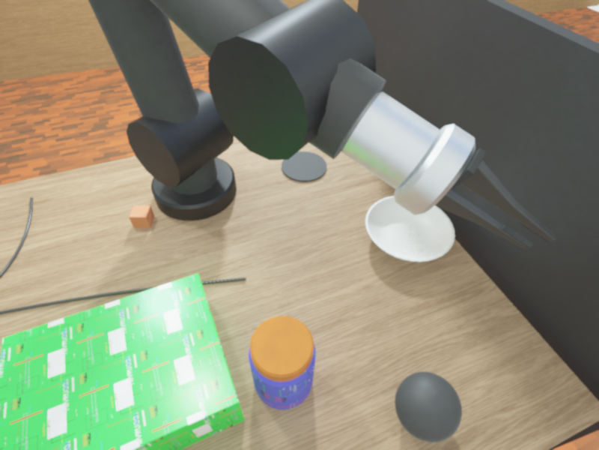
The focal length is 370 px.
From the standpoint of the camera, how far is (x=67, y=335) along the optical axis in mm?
406

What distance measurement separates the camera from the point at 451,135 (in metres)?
0.296

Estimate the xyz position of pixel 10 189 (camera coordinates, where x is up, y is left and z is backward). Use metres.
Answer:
(0.062, 0.504, -0.649)

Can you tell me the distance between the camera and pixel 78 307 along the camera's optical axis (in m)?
0.499

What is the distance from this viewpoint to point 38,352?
39.3cm

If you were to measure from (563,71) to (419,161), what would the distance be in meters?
0.215

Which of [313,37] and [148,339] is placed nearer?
[313,37]

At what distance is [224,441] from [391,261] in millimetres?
323

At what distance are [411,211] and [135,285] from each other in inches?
15.54

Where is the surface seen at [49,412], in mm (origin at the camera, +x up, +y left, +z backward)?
(-178, 238, -355)

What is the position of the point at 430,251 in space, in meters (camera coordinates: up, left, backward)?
(-0.040, -0.198, -0.561)

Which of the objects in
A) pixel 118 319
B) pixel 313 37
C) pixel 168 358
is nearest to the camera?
pixel 313 37

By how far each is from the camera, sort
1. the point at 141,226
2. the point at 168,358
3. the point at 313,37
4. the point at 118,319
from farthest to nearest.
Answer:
the point at 141,226 → the point at 118,319 → the point at 168,358 → the point at 313,37

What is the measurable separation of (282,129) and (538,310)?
1.392 feet

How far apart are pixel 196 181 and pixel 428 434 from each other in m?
0.451

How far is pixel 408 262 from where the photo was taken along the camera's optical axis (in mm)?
557

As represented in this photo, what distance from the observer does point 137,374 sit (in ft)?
1.246

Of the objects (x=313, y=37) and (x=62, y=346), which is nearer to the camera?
(x=313, y=37)

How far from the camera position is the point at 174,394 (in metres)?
0.368

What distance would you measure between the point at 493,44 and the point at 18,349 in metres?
0.635

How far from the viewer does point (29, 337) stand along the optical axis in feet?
1.327

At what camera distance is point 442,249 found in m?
0.549

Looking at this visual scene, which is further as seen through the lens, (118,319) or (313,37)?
(118,319)
